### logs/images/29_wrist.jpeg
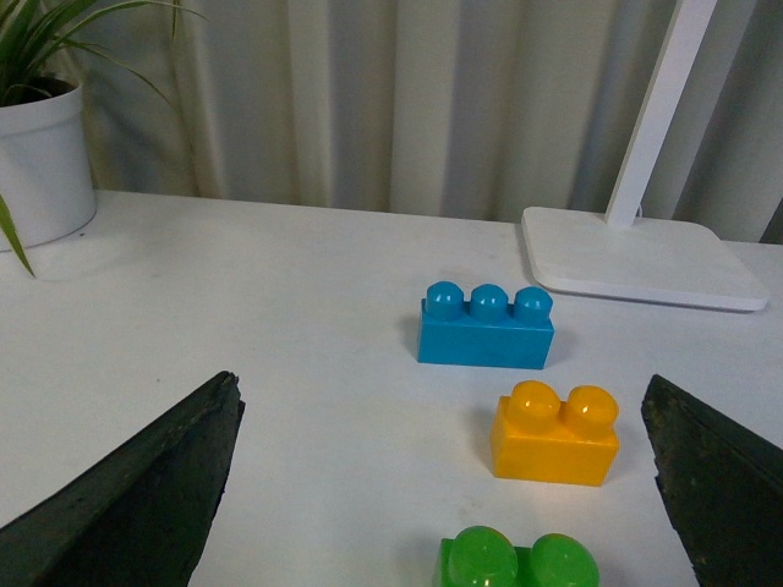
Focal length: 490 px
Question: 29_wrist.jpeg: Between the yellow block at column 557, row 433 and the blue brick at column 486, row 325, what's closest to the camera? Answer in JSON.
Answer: {"answer": "yellow block"}

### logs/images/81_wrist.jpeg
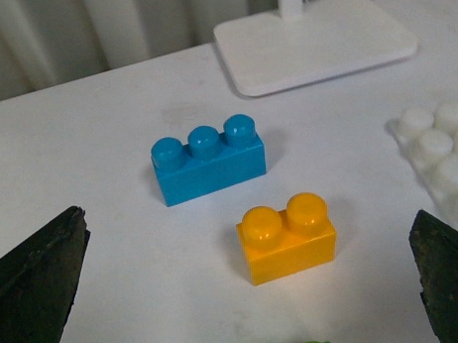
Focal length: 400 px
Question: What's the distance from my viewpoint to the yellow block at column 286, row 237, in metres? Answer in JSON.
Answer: {"answer_m": 0.268}

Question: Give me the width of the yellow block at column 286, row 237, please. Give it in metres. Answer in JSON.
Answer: {"answer_m": 0.063}

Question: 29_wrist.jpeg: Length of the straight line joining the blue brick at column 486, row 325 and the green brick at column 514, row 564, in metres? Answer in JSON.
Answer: {"answer_m": 0.180}

